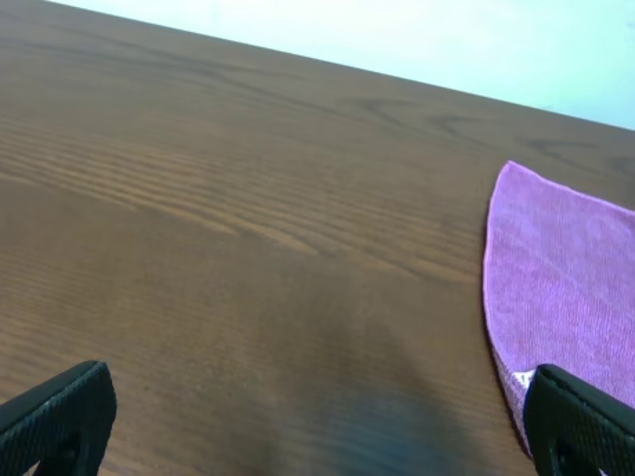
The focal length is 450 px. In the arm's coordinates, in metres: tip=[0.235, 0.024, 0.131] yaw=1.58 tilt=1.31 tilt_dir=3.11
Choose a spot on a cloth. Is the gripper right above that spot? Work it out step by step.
Cloth: pixel (621, 295)
Spot straight below the gripper: below the image
Gap right in the image ≈ 0.259 m
Gap up in the image ≈ 0.173 m
Image right, in the arm's axes = (cos(yaw), sin(yaw)) = (cos(1.58), sin(1.58)) = (-0.009, 1.000)
Image up, in the arm's axes = (-sin(yaw), cos(yaw)) = (-1.000, -0.009)
Move = gap right × image right + gap up × image up = 0.259 × (-0.009, 1.000) + 0.173 × (-1.000, -0.009) = (-0.175, 0.257) m
New position = tip + move = (0.235, 0.024) + (-0.175, 0.257) = (0.060, 0.281) m
Distance to move = √((-0.175)² + 0.257²) = 0.311 m
Lined up (within 0.02 m)? 0.311 ≥ 0.02, so no
